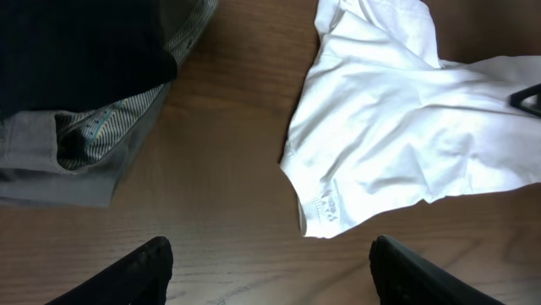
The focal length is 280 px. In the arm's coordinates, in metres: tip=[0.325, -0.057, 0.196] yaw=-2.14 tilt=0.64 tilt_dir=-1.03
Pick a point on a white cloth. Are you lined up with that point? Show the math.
White cloth: pixel (408, 132)
Spot straight below the gripper: (209, 205)
Offset right in the picture ≈ 0.262 m
Offset up in the picture ≈ 0.094 m
Picture right, in the arm's axes = (cos(yaw), sin(yaw)) = (cos(-2.14), sin(-2.14)) = (-0.539, -0.842)
Picture up, in the arm's axes = (-sin(yaw), cos(yaw)) = (0.842, -0.539)
Move = offset right * picture right + offset up * picture up = 0.262 * (-0.539, -0.842) + 0.094 * (0.842, -0.539) = (-0.062, -0.271) m
Target = tip + move = (0.325, -0.057) + (-0.062, -0.271) = (0.263, -0.328) m
Distance to move = sqrt((-0.062)^2 + (-0.271)^2) = 0.278 m
Lined up (within 0.02 m)? 0.278 >= 0.02, so no
